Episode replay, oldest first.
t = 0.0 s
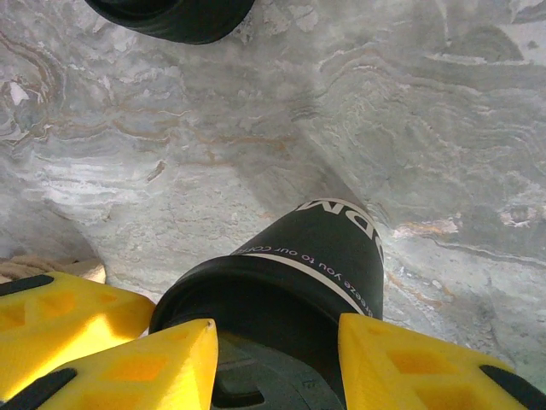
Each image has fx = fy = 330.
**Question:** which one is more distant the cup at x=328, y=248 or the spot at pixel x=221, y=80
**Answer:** the spot at pixel x=221, y=80

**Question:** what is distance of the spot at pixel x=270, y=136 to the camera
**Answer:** approx. 20.4 cm

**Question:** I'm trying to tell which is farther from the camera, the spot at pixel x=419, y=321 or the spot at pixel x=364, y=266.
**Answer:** the spot at pixel x=419, y=321

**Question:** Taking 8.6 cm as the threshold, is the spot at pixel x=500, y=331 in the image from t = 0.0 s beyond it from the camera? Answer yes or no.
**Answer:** yes

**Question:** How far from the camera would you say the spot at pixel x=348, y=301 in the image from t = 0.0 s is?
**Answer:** approx. 10.7 cm

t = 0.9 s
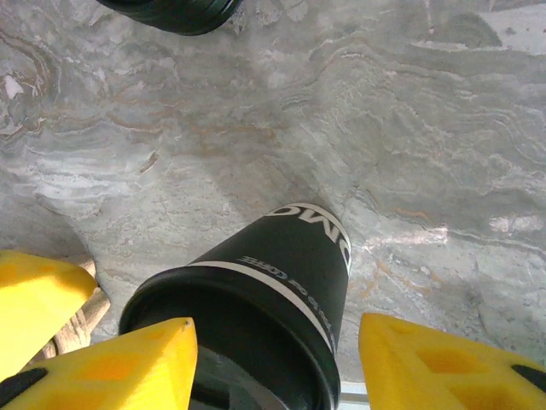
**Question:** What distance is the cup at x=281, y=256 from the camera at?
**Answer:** approx. 13.5 cm

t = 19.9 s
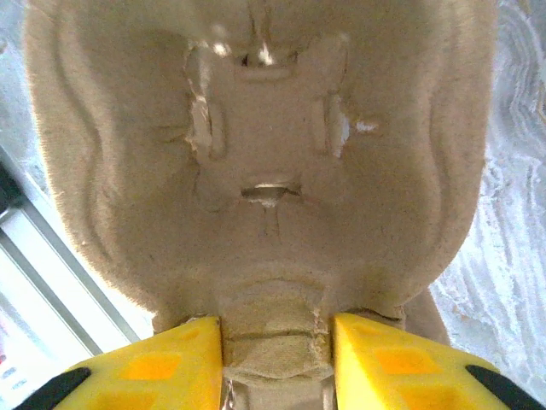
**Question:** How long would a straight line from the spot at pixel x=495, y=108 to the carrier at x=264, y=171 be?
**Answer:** approx. 13.2 cm

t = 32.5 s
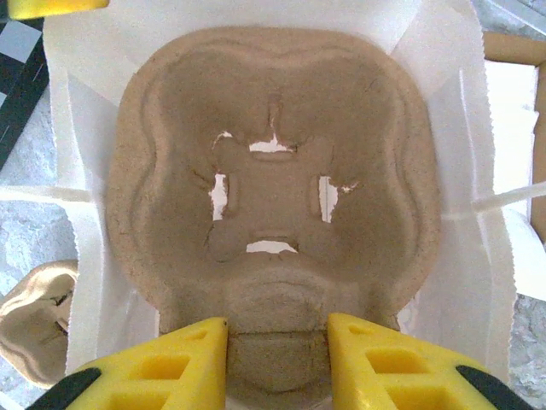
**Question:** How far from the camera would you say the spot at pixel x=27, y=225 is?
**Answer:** approx. 38.1 cm

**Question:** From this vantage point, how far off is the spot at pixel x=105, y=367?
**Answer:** approx. 6.5 cm

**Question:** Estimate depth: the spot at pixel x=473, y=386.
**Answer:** approx. 5.7 cm

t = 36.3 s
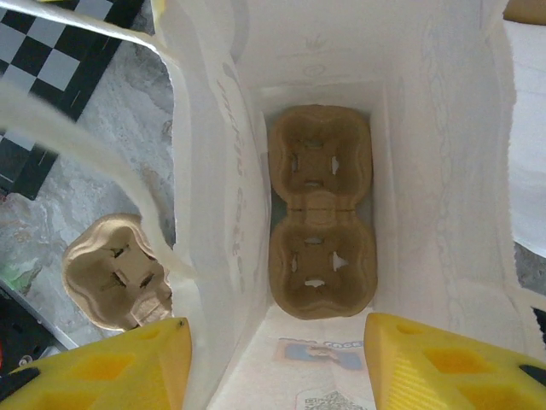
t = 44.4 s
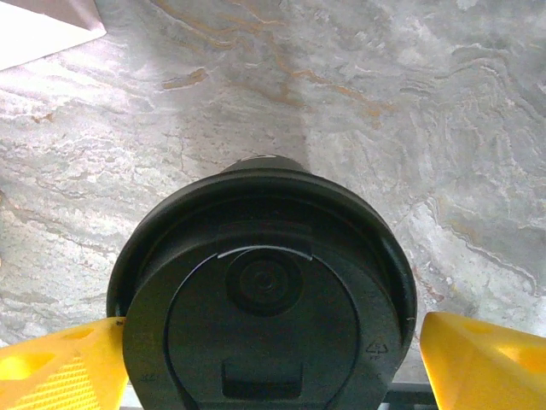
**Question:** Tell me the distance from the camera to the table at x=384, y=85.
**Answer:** approx. 17.9 cm

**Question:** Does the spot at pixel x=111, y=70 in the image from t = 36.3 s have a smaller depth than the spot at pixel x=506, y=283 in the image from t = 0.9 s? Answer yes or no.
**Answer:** no

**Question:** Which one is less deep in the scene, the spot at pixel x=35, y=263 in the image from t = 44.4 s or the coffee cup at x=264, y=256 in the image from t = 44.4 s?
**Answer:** the coffee cup at x=264, y=256 in the image from t = 44.4 s

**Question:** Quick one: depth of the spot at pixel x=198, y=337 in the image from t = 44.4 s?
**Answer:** approx. 8.2 cm

